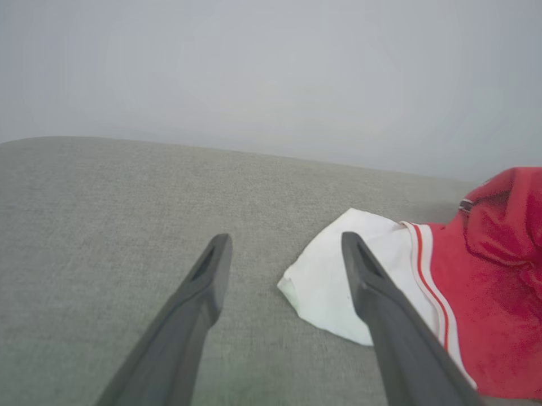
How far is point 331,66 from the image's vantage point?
0.438 metres

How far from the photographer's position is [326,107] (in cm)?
48.1

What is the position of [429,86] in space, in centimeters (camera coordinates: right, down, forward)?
(27.5, -20.2, 45.5)

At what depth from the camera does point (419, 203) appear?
0.303 meters

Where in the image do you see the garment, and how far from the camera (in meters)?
[496,281], 0.219 meters

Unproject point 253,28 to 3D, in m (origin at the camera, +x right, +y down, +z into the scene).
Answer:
(-0.027, -0.259, 0.405)

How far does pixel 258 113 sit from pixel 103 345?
0.408 meters

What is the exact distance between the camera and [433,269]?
0.219 meters

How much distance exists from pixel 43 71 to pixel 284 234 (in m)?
0.483

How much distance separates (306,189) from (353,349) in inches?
6.58

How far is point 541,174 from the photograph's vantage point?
0.695 feet

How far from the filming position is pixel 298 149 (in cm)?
53.4

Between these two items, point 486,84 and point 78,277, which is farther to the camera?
point 486,84

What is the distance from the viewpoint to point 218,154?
35.2 cm

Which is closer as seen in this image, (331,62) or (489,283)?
(489,283)

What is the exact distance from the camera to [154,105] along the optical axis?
18.91 inches

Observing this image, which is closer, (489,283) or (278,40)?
(489,283)

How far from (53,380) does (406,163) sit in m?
0.590
